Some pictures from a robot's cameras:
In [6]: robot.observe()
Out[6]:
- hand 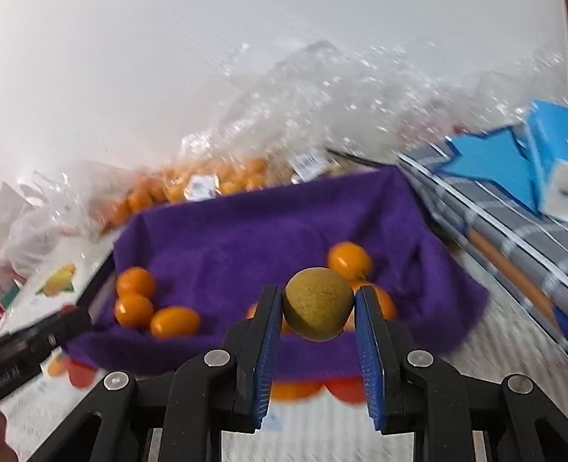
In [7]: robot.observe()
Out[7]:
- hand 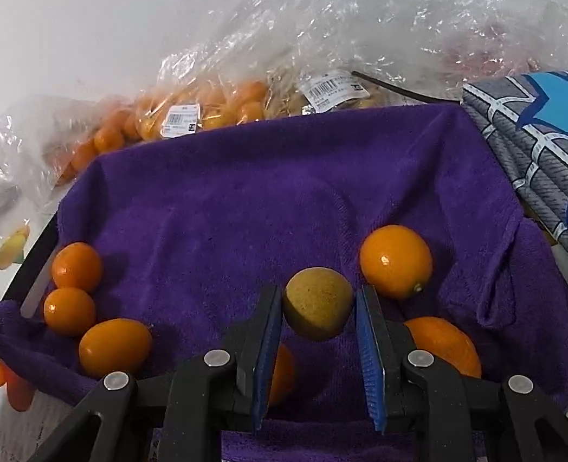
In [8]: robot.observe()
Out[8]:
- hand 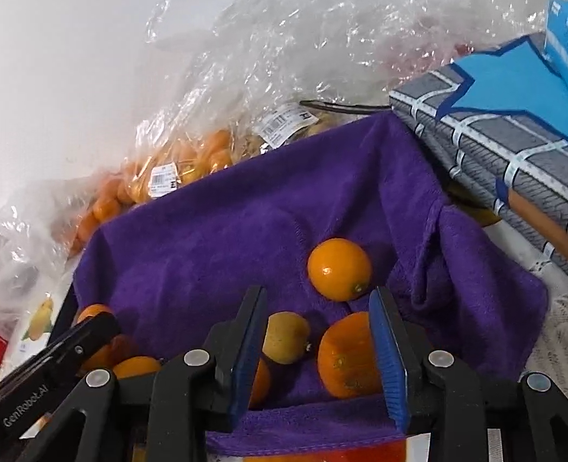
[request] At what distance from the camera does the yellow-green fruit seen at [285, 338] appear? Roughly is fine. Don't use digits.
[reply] one hundred fifty-eight millimetres
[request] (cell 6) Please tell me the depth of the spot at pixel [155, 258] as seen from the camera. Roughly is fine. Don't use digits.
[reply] three hundred seventy-seven millimetres
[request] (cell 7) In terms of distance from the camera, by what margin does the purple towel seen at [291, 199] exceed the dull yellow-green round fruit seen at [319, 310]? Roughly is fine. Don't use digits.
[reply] one hundred seven millimetres
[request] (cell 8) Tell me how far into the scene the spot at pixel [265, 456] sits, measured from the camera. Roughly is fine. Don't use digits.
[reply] one hundred forty-one millimetres
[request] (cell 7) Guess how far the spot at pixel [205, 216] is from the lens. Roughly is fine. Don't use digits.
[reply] two hundred thirty-four millimetres
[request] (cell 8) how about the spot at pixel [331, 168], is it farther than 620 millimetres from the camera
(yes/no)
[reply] no
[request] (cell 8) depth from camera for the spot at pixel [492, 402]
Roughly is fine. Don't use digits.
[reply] sixty-two millimetres
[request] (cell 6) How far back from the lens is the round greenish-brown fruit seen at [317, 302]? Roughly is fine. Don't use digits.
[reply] one hundred eleven millimetres
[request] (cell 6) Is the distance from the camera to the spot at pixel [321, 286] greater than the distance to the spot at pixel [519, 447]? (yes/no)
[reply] yes
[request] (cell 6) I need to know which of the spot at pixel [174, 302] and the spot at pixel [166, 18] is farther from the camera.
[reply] the spot at pixel [166, 18]
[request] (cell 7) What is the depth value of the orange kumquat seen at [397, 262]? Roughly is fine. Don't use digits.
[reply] one hundred thirty-seven millimetres
